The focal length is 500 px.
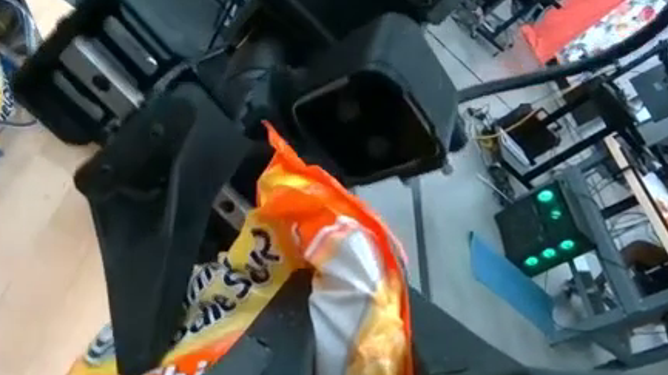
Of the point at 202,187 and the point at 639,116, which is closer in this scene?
the point at 202,187

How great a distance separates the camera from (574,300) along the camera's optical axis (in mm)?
3569

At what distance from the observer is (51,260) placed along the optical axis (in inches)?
17.28

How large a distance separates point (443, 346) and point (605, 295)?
3840 millimetres

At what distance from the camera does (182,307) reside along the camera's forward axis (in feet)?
0.417

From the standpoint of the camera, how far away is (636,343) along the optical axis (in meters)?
3.510

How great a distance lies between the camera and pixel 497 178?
4.195 meters

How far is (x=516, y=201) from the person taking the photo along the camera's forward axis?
3743mm

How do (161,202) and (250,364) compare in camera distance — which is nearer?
(250,364)

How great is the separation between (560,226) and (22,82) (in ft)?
11.834

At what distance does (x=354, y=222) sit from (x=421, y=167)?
4.27 inches

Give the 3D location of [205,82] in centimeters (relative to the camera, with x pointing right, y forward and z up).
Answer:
(-4.2, 16.2, 3.4)

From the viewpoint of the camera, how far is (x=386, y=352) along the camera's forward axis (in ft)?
0.235

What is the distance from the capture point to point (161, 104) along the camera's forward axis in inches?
5.97

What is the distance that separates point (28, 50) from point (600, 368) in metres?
3.854

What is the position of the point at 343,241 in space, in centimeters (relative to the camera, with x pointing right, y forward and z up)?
(0.1, 8.8, -0.9)

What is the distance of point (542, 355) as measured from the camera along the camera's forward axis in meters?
3.061

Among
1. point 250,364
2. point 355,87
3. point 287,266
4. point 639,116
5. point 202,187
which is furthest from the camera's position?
point 639,116

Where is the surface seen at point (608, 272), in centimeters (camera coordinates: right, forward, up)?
(164.0, 320.8, -51.6)

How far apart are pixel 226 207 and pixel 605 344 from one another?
12.358ft

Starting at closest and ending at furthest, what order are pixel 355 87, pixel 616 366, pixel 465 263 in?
pixel 355 87, pixel 465 263, pixel 616 366

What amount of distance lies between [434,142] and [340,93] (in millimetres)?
38

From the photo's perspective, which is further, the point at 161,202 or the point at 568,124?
the point at 568,124
